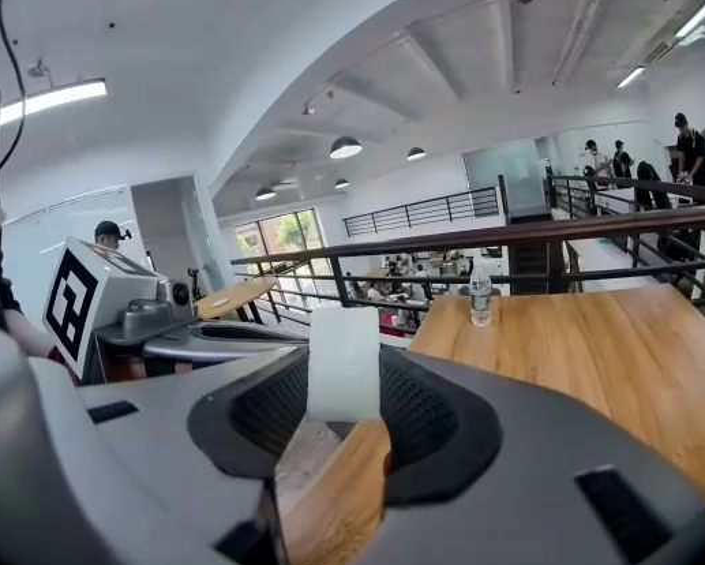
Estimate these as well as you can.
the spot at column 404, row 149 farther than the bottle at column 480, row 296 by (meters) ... 4.61
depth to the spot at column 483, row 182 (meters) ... 4.69
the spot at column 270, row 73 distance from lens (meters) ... 0.97
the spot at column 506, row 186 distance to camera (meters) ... 4.36
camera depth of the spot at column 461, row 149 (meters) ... 4.43
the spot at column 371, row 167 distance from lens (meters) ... 5.92
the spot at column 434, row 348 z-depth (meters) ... 0.60
